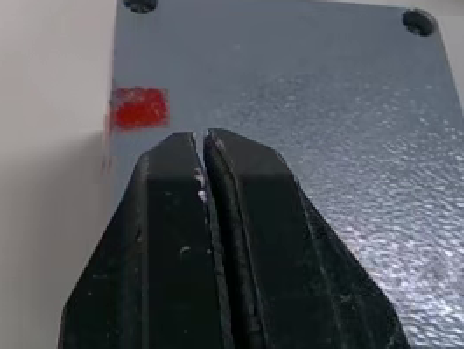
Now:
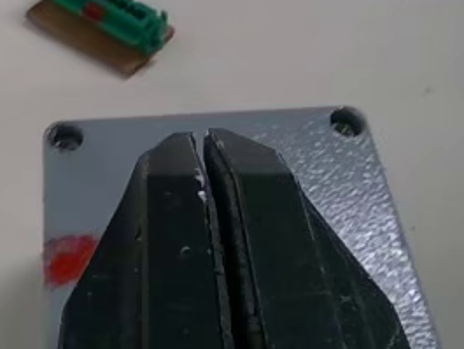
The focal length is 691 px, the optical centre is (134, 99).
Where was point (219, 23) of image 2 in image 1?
out of view
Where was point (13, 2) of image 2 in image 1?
out of view
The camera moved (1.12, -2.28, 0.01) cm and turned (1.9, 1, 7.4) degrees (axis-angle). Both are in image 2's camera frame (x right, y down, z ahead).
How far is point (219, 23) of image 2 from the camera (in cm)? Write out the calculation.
In image 1: out of view, so can't triangulate
Depth by eye ≈ 22.7 cm
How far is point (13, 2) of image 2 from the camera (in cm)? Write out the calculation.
In image 1: out of view, so can't triangulate
Depth by eye ≈ 23.3 cm
